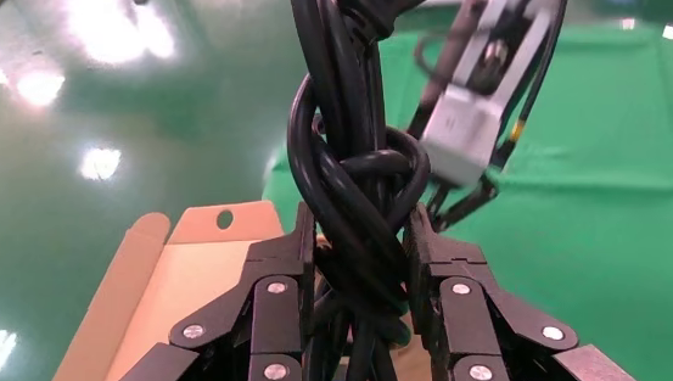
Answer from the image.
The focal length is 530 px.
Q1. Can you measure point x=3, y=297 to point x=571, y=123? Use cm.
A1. 76.7

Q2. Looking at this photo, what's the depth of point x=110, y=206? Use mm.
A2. 748

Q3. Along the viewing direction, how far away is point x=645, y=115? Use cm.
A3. 66.9

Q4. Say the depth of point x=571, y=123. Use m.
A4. 0.685

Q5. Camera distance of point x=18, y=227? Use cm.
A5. 75.3

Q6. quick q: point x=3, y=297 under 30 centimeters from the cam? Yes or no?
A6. No

